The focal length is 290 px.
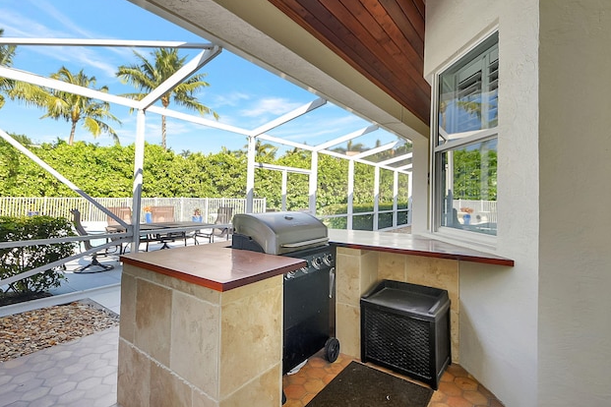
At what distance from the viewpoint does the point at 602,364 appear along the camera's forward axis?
5.11 ft

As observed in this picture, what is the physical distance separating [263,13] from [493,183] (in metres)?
2.02

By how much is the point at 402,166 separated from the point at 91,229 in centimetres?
1020

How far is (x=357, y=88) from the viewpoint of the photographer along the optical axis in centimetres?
288

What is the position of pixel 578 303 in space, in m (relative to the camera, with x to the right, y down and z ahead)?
(1.45, 0.53, 1.56)

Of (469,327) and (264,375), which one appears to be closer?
(264,375)

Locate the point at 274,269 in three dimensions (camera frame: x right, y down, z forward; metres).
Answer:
(-0.15, 0.33, 1.47)

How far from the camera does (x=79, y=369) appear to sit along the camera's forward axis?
2282mm

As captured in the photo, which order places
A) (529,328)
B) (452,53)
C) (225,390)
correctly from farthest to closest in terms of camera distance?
1. (452,53)
2. (529,328)
3. (225,390)

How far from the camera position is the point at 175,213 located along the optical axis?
6890 mm

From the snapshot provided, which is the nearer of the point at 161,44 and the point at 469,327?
the point at 469,327

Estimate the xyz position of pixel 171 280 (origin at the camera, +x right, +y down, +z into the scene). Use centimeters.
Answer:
(-66, 38, 146)

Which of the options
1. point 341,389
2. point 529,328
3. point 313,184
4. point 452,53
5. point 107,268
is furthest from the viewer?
point 313,184

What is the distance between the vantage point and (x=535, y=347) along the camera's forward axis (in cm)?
164

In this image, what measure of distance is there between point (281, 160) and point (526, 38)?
24.8 feet

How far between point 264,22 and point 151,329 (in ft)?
6.38

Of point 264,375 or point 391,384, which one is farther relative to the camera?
point 391,384

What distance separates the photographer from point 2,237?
3435mm

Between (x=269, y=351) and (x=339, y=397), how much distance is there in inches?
35.3

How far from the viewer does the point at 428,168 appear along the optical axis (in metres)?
4.38

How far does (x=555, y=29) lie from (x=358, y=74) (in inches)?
61.1

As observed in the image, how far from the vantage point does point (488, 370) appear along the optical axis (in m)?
2.05

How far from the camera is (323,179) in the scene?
9.78 m
